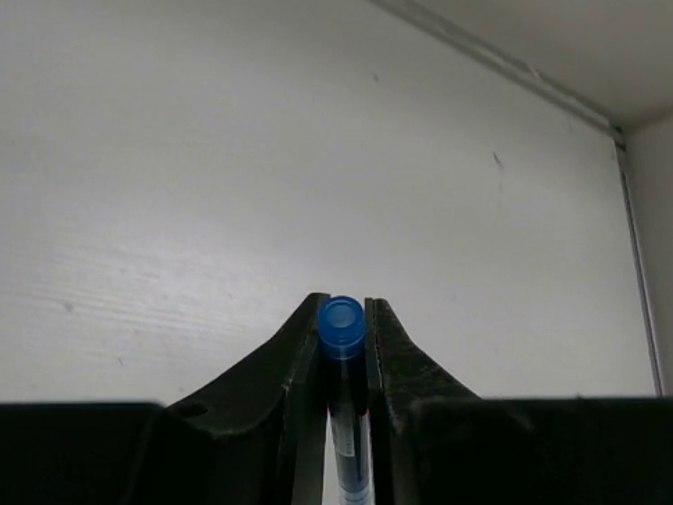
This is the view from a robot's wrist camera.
How much larger is the depth of the point at 22,206 than that of the point at 325,408? (in metres) Reply in plain English.
It's 0.176 metres deeper.
Estimate the distance from the camera to the point at 498,280. (in metres) Reply in plain English.
0.522 metres from the camera.
How far away from the viewer does the point at 654,286 sit? (in metres) Reply in plain English.
0.729 metres.
What's the as-the-crow-flies distance from the point at 40,178 to the point at 484,7? (in metres) Reply in plain English.
They're about 0.479 metres apart.
Give me the range from the camera to the point at 484,7. (in metres) Reply in plain English.
The depth is 0.582 metres.
Looking at this photo, what's the depth of the point at 40,178? (in metres) Reply in plain English.
It's roughly 0.321 metres from the lens.
Tell me the distance between the camera and the point at 544,326. (in metres) Reply in plain English.
Somewhere near 0.543 metres.
